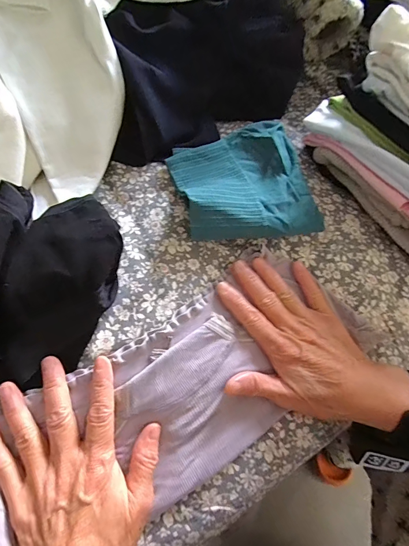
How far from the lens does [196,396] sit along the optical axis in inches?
11.31

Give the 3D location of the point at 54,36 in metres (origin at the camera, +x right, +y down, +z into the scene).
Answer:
(-0.151, -0.237, 0.334)

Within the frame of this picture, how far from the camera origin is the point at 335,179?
394mm

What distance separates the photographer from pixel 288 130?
43.8 centimetres

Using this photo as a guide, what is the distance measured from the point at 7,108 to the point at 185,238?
207mm

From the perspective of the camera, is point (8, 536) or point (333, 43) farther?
point (333, 43)

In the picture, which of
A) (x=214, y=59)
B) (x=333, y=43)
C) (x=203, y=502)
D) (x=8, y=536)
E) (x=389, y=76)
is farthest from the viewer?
(x=333, y=43)

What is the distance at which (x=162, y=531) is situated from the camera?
26.5cm

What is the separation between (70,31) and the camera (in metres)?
0.336

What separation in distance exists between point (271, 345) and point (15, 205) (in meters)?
0.260

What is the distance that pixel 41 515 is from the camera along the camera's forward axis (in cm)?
23.7

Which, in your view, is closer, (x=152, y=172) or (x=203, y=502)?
(x=203, y=502)

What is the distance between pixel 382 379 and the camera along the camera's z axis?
0.274 metres

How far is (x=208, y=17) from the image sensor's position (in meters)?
0.373

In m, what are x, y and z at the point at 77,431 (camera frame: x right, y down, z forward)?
(-0.102, 0.127, 0.267)

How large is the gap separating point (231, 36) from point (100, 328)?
367 mm

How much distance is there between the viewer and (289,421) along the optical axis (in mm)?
304

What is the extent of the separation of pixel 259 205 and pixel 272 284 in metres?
0.080

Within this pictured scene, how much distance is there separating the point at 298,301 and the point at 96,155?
0.871 ft

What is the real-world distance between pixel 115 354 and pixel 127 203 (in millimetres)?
168

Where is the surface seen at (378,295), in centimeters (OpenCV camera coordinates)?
(17.8, 2.3, 34.2)

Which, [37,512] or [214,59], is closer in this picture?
[37,512]

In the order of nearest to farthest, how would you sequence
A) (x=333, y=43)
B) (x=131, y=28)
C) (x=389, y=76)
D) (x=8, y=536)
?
(x=8, y=536)
(x=389, y=76)
(x=131, y=28)
(x=333, y=43)
